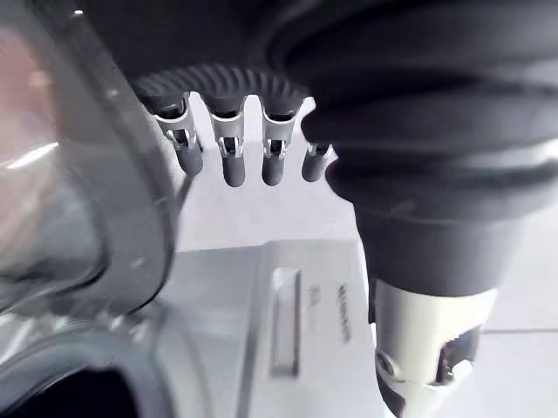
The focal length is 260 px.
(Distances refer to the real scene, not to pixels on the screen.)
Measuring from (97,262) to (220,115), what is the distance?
222mm

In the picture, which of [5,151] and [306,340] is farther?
[306,340]

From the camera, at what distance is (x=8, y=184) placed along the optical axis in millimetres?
187

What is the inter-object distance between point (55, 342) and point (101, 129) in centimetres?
31.4

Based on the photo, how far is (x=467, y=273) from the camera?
6.2 centimetres

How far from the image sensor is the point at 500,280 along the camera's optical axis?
0.07 metres

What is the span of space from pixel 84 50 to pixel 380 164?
150 mm

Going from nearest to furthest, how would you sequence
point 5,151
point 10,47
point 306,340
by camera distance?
point 10,47 < point 5,151 < point 306,340

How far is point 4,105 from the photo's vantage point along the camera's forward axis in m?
0.14

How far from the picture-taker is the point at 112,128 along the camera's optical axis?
0.508 feet

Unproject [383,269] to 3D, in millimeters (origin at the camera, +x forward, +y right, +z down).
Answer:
(73, 27, 15)

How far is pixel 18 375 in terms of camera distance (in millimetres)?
315

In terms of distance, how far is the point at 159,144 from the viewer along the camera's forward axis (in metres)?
0.17

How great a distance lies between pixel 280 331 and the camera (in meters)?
0.24

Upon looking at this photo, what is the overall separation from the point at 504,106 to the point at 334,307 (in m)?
0.22

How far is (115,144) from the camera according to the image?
6.41 inches

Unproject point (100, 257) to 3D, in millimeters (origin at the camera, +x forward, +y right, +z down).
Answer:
(254, -178, 38)

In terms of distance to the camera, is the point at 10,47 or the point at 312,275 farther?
the point at 312,275

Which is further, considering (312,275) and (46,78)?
(312,275)

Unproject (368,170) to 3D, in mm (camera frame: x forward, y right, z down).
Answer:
(61, 19, -11)

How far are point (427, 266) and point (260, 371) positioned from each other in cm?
21.2

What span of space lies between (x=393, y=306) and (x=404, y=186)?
0.04 m

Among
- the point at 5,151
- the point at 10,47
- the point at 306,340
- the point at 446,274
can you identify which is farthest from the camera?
the point at 306,340
